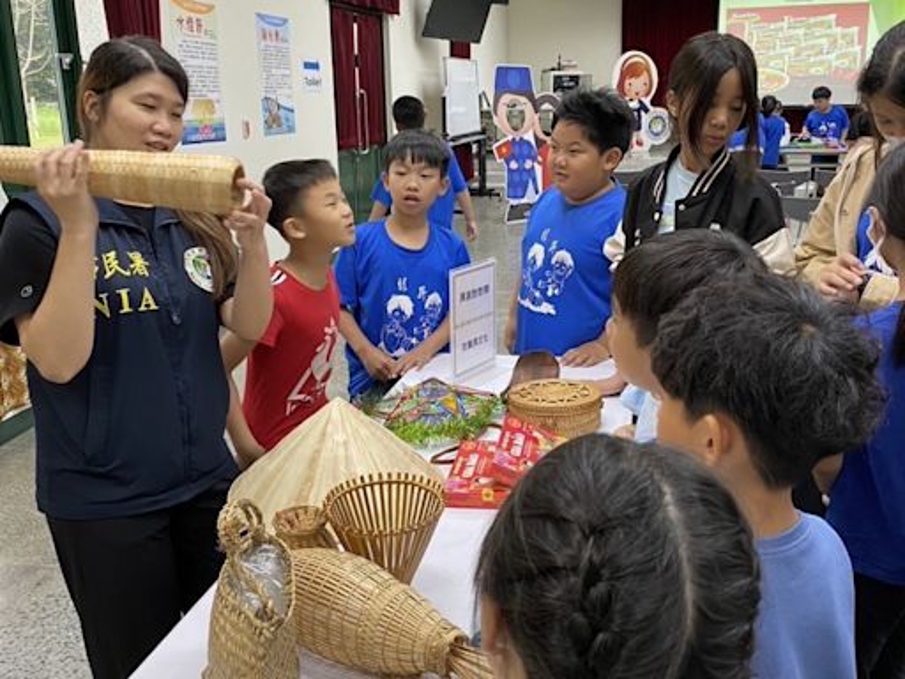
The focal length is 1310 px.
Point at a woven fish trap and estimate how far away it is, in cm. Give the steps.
Position in the image: (387, 518)
Edges: (324, 508), (435, 526)
Size in pixels = sqrt((435 - 324)**2 + (526 - 508)**2) = 112 px
Actual size ~ 19.8 cm
Depth = focal length * actual size / size in pixels = 1310 * 19.8 / 112 = 231.6 cm
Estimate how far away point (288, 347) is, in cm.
304.1
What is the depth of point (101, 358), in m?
2.449
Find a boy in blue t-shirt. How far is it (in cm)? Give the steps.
Position in the image: (573, 236)
Edges: (552, 352), (598, 91)
Size in pixels = sqrt((598 - 552)**2 + (352 - 91)**2) = 265 px
Actual size ~ 70.8 cm
Depth = focal length * actual size / size in pixels = 1310 * 70.8 / 265 = 350.0 cm
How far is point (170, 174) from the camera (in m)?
2.294
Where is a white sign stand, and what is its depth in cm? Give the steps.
Position in the image: (472, 315)
Edges: (467, 372), (478, 262)
Size in pixels = sqrt((478 - 467)**2 + (372 - 262)**2) = 111 px
Actual size ~ 28.2 cm
Depth = focal length * actual size / size in pixels = 1310 * 28.2 / 111 = 332.8 cm
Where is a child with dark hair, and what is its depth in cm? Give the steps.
Position in the image: (296, 310)
Edges: (260, 455), (324, 161)
Size in pixels = sqrt((324 - 260)**2 + (455 - 161)**2) = 301 px
Actual size ~ 71.1 cm
Depth = focal length * actual size / size in pixels = 1310 * 71.1 / 301 = 309.4 cm
